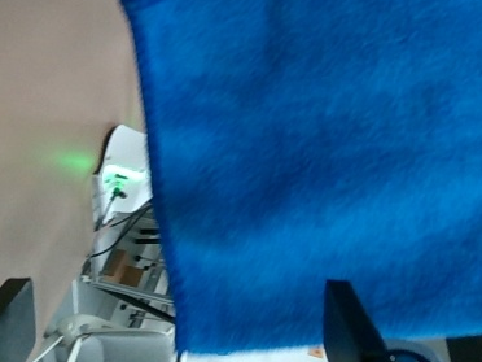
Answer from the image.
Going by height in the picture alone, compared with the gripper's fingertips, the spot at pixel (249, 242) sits higher.
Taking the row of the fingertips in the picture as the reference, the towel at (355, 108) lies above it.
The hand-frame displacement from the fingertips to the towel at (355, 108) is 0.058m to the right, 0.066m up and 0.007m forward.
